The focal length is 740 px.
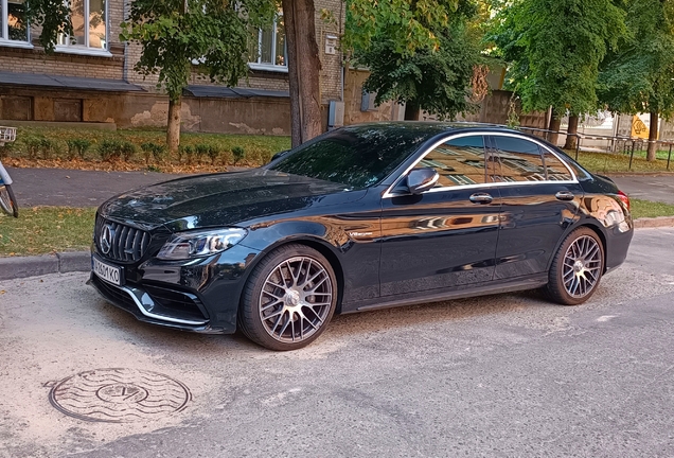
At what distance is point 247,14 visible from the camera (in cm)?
1741

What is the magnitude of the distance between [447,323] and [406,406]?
1.93 metres

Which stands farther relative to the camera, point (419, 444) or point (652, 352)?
point (652, 352)

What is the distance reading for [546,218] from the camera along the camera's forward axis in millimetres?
6703

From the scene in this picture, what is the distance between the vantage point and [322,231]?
5301 millimetres

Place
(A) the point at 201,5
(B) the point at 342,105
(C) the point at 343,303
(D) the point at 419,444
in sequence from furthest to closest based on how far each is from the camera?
(B) the point at 342,105 > (A) the point at 201,5 > (C) the point at 343,303 > (D) the point at 419,444

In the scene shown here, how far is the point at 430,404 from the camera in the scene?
176 inches

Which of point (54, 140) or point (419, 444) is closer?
point (419, 444)

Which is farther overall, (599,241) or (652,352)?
(599,241)

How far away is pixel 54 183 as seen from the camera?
11203 mm

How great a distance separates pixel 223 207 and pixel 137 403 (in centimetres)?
157

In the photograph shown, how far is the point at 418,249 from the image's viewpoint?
5805mm

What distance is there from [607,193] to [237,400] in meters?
4.70

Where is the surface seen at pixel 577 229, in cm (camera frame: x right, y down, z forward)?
(228, 1, 702)

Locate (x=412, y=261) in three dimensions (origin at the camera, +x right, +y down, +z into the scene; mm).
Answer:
(594, 253, 5785)

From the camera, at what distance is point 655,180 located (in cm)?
2164

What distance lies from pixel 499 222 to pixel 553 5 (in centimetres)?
1669

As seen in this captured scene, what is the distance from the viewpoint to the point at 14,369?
4562mm

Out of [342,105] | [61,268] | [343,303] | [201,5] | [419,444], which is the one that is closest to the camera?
[419,444]

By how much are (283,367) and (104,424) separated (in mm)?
1384

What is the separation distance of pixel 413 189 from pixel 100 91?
17134mm

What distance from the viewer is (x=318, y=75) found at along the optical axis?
11.4 metres

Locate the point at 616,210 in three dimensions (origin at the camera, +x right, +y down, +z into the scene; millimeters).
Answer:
(2806, -186, 7414)
